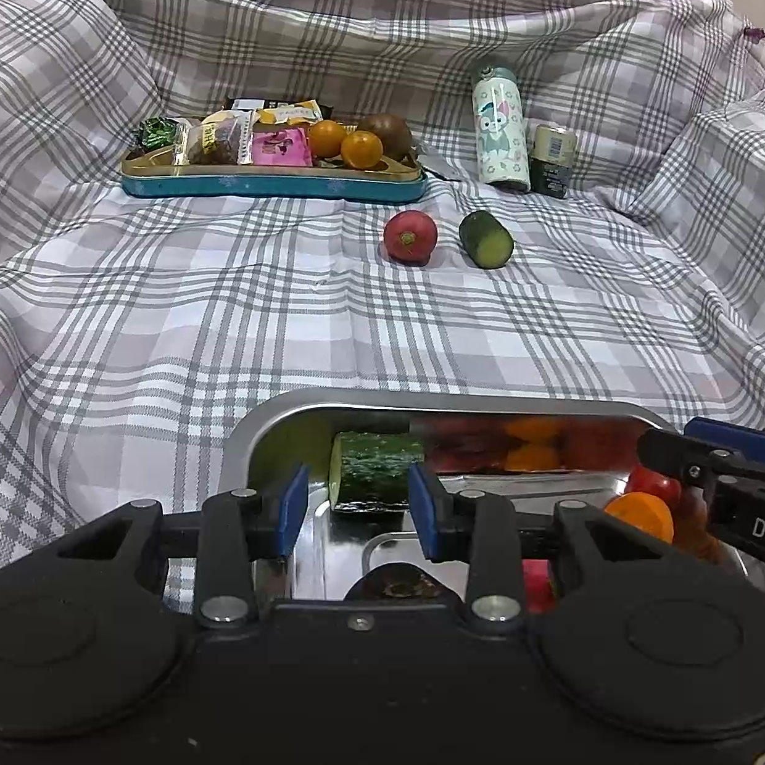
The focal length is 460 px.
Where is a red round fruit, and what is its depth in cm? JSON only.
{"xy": [411, 231], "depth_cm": 32.0}
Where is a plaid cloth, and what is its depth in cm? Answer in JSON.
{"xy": [68, 343], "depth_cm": 22.6}
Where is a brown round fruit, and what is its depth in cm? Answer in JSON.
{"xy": [390, 128], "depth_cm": 43.2}
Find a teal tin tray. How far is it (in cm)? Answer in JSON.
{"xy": [147, 176], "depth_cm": 37.0}
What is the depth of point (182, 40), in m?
0.447
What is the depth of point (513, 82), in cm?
49.7
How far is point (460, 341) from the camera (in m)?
0.278
